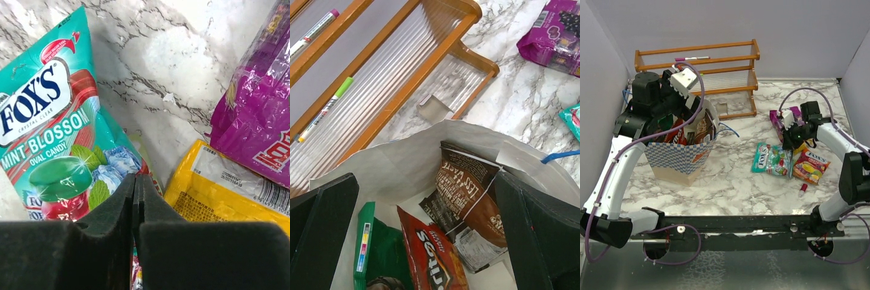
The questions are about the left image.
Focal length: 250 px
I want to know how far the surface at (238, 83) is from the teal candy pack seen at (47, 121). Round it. 12cm
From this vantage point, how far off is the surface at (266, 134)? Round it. 13cm
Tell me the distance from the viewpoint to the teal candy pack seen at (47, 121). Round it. 17cm
